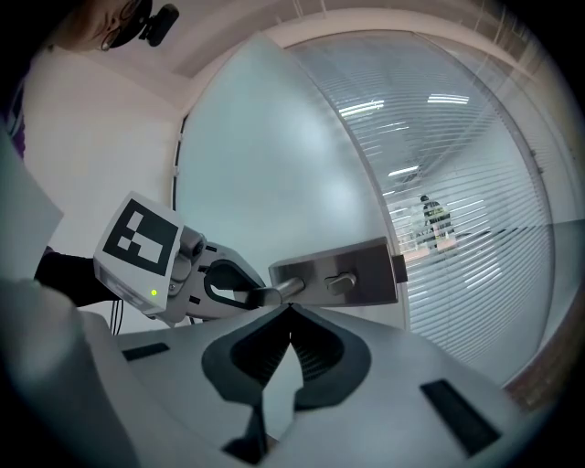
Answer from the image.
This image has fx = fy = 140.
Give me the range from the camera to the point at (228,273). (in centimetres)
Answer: Roughly 17.8 cm.
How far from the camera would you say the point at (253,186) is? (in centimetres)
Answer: It's roughly 45.5 cm from the lens.
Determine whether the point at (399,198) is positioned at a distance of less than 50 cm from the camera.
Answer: yes
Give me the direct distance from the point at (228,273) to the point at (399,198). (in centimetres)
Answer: I'd say 42.1 cm.
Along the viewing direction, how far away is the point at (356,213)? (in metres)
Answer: About 0.343 m.
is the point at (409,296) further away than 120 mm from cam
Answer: yes
